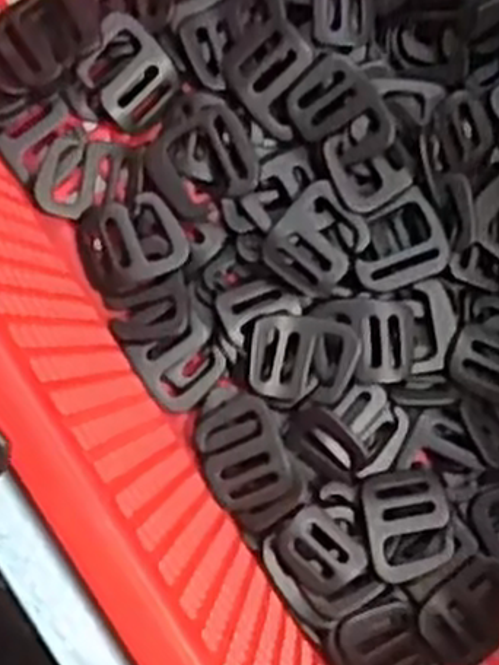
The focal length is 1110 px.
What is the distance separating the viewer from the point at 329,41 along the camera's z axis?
349 millimetres

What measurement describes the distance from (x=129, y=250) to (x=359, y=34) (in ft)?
0.313

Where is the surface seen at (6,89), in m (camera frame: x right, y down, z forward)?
(-0.073, -0.073, 0.340)

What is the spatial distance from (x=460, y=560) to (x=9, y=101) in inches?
7.66

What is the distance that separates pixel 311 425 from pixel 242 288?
47 mm

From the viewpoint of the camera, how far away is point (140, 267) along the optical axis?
34.4cm

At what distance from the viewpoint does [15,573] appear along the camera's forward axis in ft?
0.744

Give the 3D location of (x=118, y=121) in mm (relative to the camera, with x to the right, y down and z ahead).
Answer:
(-40, -64, 347)

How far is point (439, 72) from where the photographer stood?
353 millimetres

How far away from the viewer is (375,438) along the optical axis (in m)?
0.347

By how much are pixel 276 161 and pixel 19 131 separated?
8.0 centimetres

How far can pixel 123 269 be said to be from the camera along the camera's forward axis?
34.4 centimetres

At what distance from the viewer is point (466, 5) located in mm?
345

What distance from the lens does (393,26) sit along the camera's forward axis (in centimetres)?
35.8

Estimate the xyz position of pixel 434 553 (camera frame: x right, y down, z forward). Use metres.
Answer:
(0.056, 0.067, 0.335)

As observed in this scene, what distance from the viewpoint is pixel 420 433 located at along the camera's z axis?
344 mm

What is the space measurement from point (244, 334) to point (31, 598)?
13.3 centimetres

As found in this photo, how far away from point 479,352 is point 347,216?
5.8 cm
